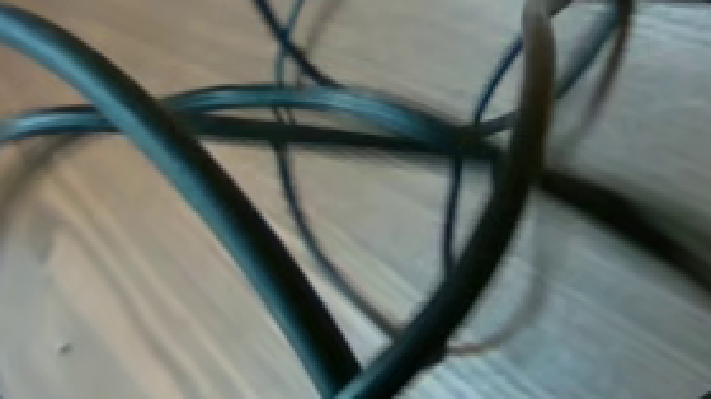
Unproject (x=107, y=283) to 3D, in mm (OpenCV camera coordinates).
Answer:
(-137, 47, 473)

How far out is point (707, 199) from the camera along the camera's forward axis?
0.198 meters

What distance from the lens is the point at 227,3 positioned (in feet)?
1.198

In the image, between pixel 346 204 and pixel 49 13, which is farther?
pixel 49 13

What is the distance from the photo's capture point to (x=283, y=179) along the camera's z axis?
0.337 m

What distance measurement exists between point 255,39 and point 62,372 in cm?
28.7

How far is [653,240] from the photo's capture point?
0.687 ft

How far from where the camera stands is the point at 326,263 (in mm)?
316

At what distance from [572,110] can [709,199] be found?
4.7cm

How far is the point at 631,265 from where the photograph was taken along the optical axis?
215 mm

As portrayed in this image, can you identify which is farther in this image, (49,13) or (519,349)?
(49,13)

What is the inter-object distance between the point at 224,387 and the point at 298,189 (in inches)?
4.24

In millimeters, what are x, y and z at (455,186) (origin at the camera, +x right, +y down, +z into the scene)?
(33, -4, 263)

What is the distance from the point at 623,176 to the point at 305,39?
0.491 ft

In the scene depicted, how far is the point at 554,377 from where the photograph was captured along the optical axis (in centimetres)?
23.6

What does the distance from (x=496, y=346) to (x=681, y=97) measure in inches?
3.75

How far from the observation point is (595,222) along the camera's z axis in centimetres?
22.3

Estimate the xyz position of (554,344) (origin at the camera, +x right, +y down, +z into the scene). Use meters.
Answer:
(0.058, 0.042, 0.236)

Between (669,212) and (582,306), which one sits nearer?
(669,212)

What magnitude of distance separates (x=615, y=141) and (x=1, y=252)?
51.3 cm

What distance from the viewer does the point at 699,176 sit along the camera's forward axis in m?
0.199

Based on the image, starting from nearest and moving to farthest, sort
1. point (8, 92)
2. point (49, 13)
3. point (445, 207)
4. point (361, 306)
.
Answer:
point (445, 207), point (361, 306), point (49, 13), point (8, 92)

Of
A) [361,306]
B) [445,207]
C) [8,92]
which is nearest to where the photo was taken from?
[445,207]
